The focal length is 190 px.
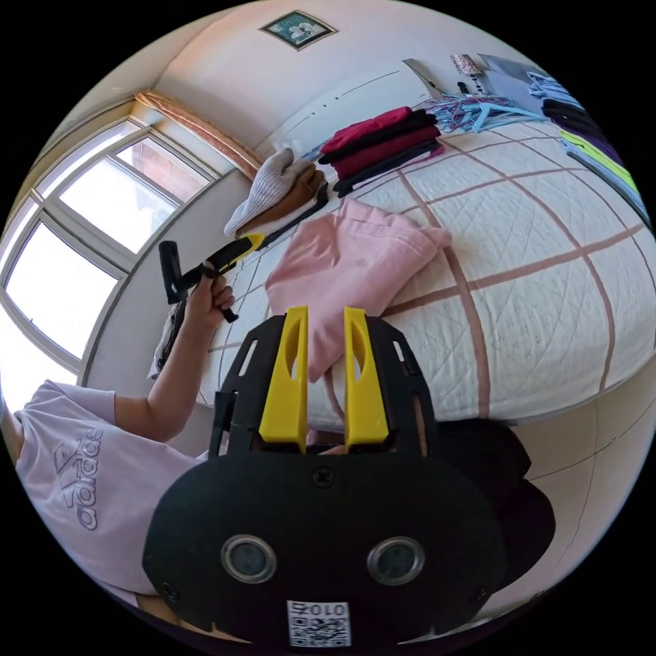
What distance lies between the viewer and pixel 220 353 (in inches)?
20.20

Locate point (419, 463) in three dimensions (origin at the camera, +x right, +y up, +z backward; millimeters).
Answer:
(27, -39, -47)

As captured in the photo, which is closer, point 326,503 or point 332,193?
point 326,503

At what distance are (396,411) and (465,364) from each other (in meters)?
0.15

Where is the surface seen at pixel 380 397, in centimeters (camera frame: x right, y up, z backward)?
(2.0, -2.4, -7.2)

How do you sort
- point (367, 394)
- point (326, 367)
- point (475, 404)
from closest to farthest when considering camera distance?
point (367, 394) < point (475, 404) < point (326, 367)

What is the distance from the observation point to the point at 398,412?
0.07 m

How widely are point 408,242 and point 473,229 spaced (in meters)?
0.11

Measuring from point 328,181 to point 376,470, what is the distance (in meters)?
0.93

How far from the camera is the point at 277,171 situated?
44.9 cm

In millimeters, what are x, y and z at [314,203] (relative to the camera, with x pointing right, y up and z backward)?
(-46, 423, -527)

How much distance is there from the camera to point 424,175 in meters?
0.30

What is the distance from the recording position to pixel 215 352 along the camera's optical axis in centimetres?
54.1

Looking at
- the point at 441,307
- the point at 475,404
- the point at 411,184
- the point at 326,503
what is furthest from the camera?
the point at 411,184

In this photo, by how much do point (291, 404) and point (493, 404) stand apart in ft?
0.67

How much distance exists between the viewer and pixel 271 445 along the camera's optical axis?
6.1 centimetres

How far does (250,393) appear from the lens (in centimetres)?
7.2

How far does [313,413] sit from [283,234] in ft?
2.02

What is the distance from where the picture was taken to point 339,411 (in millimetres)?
259

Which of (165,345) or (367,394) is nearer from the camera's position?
(367,394)

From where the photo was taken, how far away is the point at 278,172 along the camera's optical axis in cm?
44.8

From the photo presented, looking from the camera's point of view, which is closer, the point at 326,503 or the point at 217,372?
the point at 326,503
